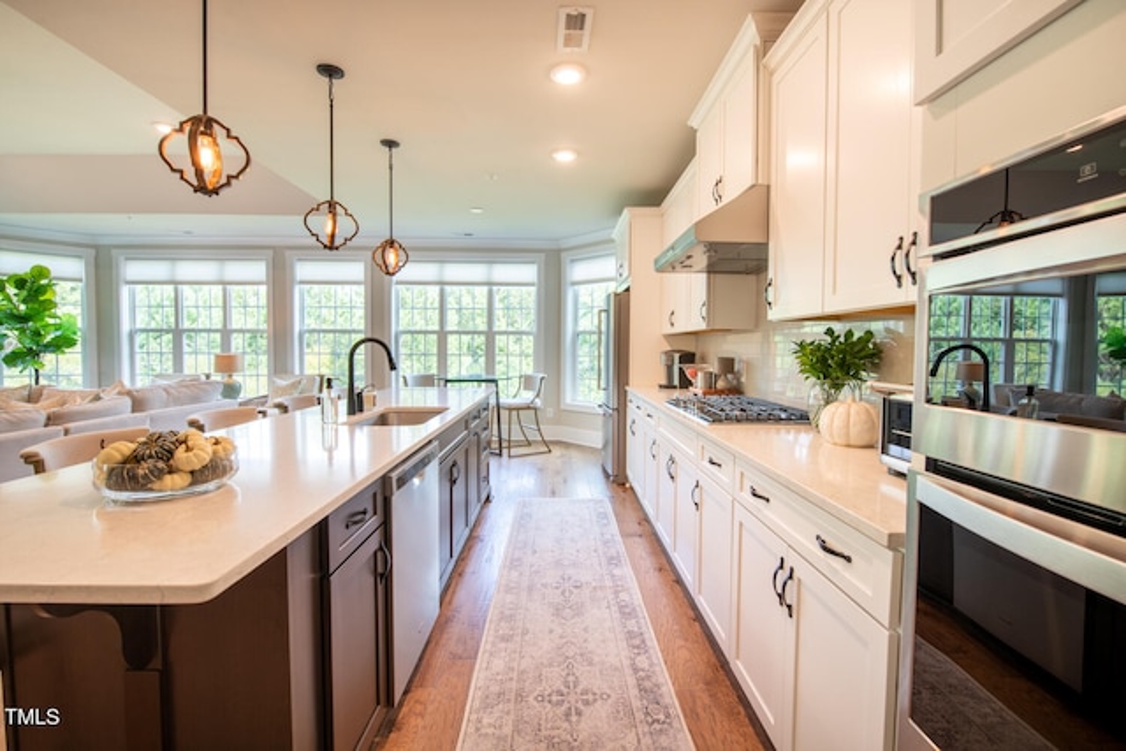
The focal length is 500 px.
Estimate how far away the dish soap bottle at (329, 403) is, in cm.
226.8
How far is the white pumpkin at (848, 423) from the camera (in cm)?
171.9
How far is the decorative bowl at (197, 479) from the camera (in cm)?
111.7
